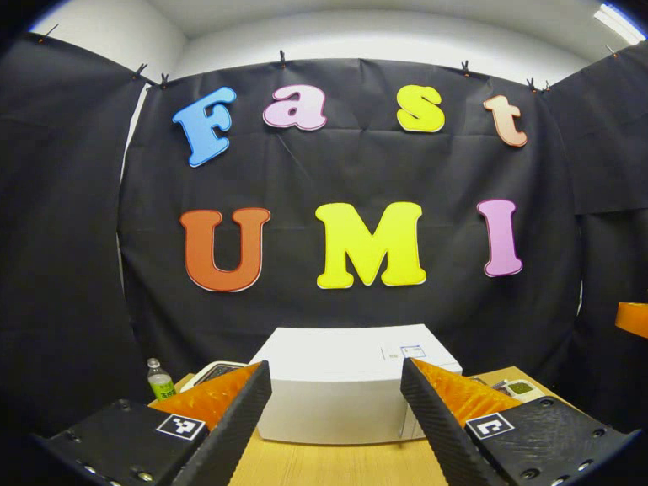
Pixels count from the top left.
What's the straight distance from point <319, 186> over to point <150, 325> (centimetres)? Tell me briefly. Close to 78.6 cm.
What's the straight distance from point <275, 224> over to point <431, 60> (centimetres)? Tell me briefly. Close to 102.8 cm.
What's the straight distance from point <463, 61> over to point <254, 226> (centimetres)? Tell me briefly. Close to 122.9 cm.
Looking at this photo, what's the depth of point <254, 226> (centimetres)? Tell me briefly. About 79.4 cm from the camera.
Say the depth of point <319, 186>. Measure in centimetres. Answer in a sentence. The camera is 80.3 cm from point <319, 186>.
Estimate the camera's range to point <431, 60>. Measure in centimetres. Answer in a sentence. That's 84.0 cm.
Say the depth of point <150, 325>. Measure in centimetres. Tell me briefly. Close to 75.2 cm.
